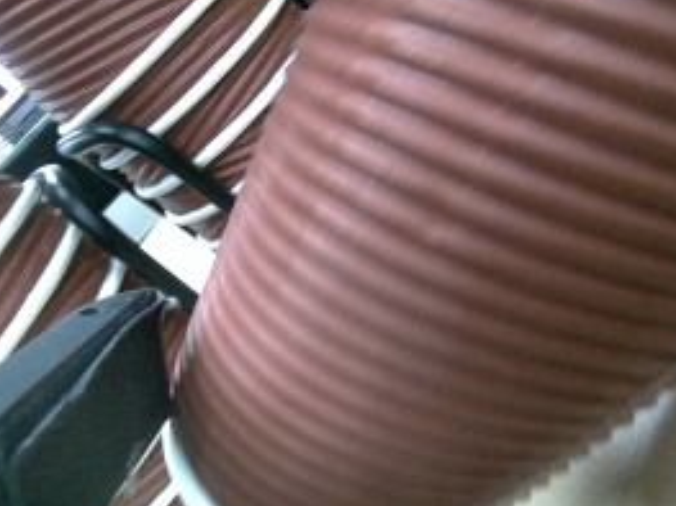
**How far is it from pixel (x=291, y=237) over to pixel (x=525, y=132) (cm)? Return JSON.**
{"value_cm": 3.2}

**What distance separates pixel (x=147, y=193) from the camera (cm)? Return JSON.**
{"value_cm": 18.6}

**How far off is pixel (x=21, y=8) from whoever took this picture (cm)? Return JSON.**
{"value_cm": 15.1}

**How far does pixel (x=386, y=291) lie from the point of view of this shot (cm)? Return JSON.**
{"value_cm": 6.6}

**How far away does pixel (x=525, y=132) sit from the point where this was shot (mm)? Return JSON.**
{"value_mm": 55}

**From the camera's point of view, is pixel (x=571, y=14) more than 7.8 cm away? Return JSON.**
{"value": false}

